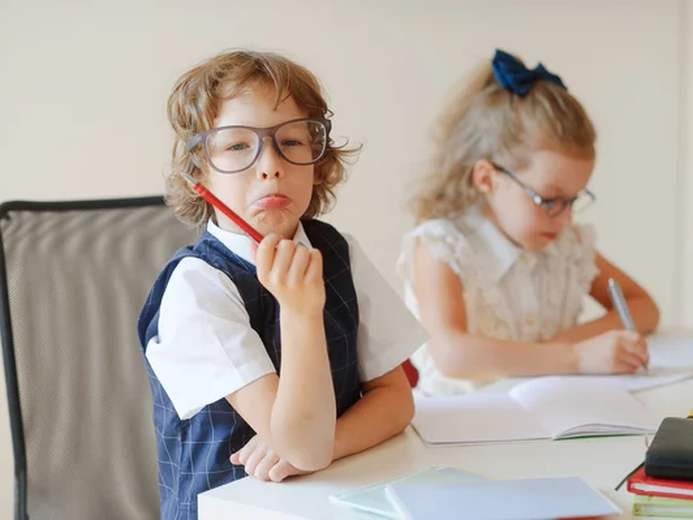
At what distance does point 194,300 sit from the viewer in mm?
1130

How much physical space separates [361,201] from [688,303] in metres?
1.43

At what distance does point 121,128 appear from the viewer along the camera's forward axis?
7.56ft

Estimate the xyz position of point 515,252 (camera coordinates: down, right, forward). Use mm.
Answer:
(-16, 351, 2021)

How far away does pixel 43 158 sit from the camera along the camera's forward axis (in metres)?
2.20

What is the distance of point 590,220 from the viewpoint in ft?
11.3

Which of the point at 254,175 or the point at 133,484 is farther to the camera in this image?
the point at 133,484

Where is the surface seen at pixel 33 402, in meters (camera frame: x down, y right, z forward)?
(0.20, -0.44, 1.36)

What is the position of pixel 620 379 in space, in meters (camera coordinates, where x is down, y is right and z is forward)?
(0.20, 0.45, 1.60)

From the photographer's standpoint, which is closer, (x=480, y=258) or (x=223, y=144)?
(x=223, y=144)

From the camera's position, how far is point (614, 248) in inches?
137

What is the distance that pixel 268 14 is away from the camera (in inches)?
103

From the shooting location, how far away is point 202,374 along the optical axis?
1.10 meters

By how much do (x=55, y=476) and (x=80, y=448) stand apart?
1.9 inches

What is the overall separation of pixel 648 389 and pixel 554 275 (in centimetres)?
55

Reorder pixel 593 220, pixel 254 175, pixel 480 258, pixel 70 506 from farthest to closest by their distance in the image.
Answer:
1. pixel 593 220
2. pixel 480 258
3. pixel 70 506
4. pixel 254 175

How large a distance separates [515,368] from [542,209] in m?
0.38

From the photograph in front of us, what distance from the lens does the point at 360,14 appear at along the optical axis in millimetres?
2783

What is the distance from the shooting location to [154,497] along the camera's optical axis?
57.4 inches

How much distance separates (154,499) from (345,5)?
5.61 ft

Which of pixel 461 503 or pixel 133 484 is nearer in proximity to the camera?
pixel 461 503

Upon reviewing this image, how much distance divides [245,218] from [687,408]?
0.73 meters

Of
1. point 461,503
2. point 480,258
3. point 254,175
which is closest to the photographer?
point 461,503
